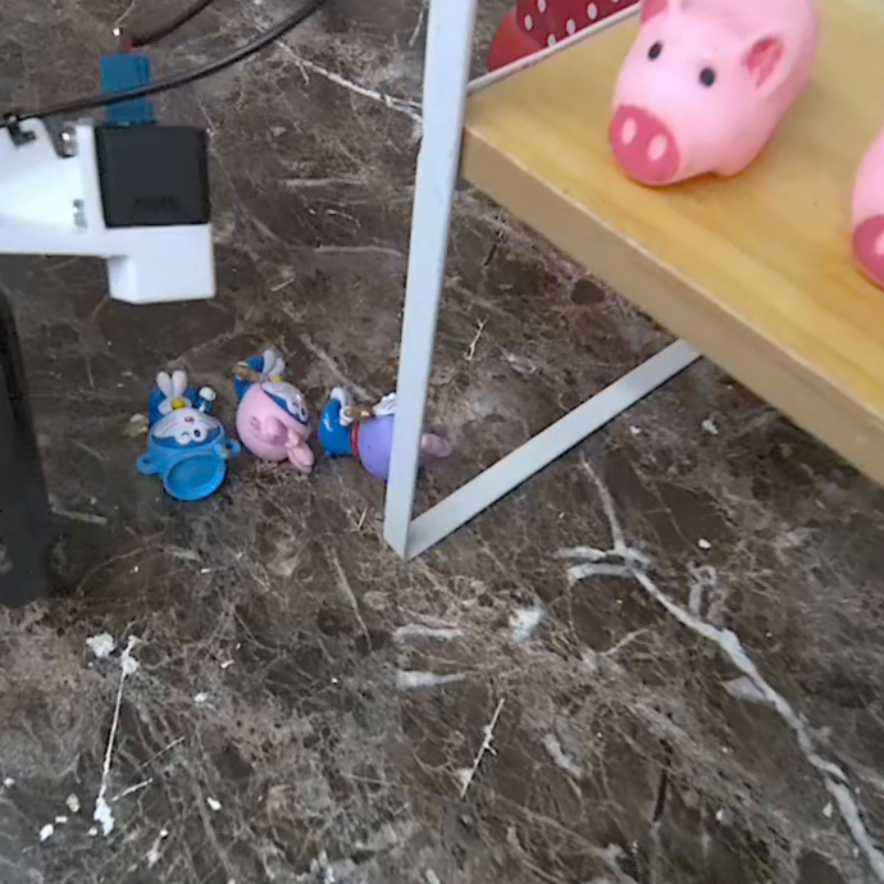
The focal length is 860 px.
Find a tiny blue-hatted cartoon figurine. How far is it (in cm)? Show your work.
Pixel: (188, 451)
Endpoints: (180, 498), (200, 387)
Apparent size = sqrt((200 - 180)^2 + (498 - 387)^2) = 113 px
Actual size ≈ 4.0 cm
Depth = focal length * actual size / apparent size = 860 * 4.0 / 113 = 30.4 cm
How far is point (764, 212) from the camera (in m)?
0.169
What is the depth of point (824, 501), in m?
0.334
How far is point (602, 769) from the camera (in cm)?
27.5
